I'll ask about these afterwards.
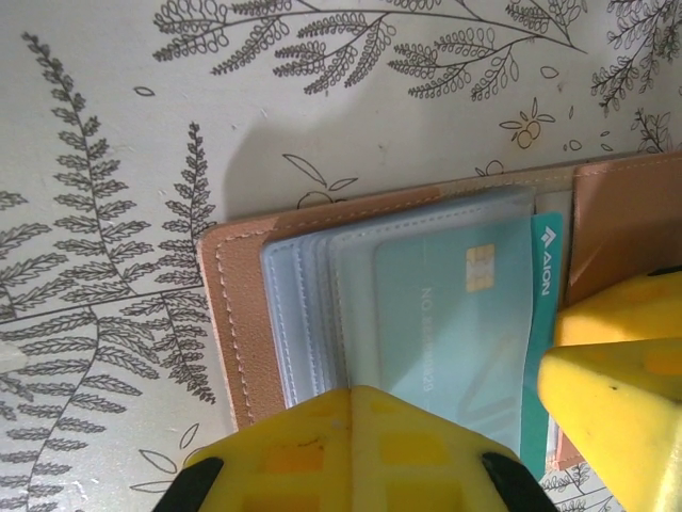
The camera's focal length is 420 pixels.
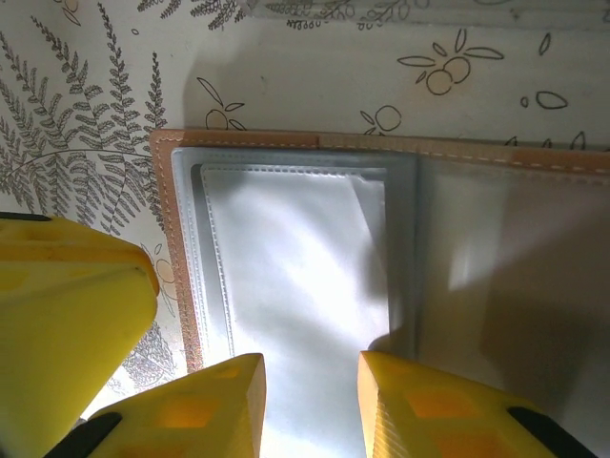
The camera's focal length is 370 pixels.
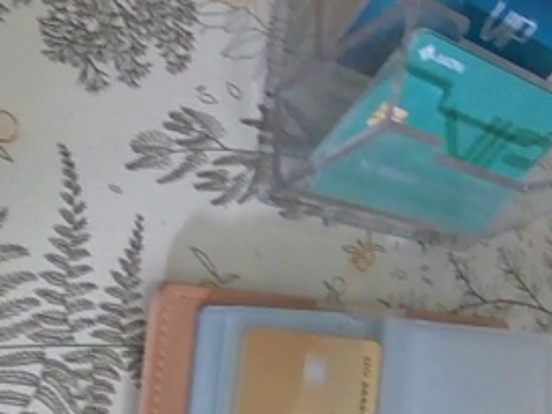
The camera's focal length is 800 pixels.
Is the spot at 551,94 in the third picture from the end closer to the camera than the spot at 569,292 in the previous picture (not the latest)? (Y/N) N
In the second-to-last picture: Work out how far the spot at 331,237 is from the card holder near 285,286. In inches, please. ~1 in
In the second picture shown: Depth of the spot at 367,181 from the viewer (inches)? ~3 in
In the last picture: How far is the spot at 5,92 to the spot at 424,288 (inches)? ~6 in
